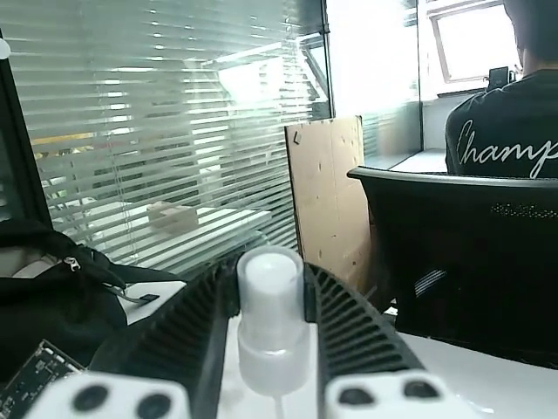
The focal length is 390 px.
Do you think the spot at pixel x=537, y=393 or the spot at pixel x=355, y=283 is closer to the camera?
spot at pixel x=537, y=393
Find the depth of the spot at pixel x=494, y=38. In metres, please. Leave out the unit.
1.93
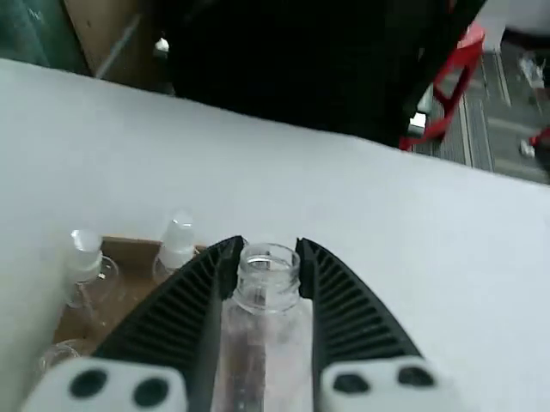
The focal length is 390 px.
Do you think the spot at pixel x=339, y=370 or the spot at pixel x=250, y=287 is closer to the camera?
spot at pixel x=339, y=370
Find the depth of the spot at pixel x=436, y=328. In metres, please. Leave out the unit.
0.38
